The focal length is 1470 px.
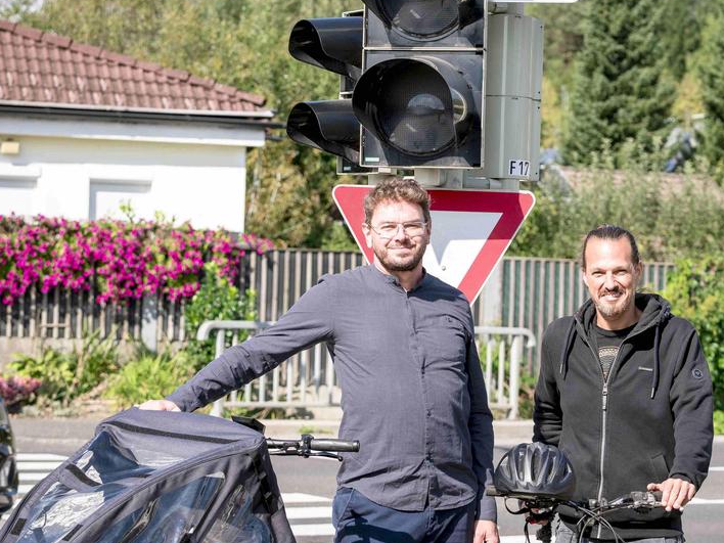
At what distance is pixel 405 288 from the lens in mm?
4824

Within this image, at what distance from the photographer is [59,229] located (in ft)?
64.5

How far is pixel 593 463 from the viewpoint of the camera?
4779 mm

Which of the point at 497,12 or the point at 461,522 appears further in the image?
the point at 497,12

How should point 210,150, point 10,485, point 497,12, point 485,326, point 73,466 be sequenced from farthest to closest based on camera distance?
point 210,150 > point 485,326 > point 10,485 > point 497,12 > point 73,466

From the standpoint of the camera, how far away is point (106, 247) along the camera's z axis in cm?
1974

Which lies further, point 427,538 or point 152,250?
point 152,250

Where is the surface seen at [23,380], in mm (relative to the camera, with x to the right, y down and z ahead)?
(-4149, 1339, 18251)

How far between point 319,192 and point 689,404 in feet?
101

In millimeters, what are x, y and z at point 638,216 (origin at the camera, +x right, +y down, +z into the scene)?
(6216, -1240, 32841)

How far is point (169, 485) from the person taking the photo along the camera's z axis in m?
3.89

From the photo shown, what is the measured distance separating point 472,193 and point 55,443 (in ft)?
36.7

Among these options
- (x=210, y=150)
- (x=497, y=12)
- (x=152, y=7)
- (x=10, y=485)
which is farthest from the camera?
(x=152, y=7)

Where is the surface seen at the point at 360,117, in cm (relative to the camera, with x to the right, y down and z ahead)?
(-1, -63, 595)

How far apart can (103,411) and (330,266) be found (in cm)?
396

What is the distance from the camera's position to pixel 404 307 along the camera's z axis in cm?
478

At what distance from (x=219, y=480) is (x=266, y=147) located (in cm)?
3028

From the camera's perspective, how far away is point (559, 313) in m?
21.1

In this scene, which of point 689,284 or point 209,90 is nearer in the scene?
point 689,284

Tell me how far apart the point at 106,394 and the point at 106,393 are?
0.11ft

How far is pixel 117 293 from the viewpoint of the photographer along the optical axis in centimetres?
1989

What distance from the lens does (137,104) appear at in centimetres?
2598

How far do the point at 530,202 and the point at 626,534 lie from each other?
6.56 feet
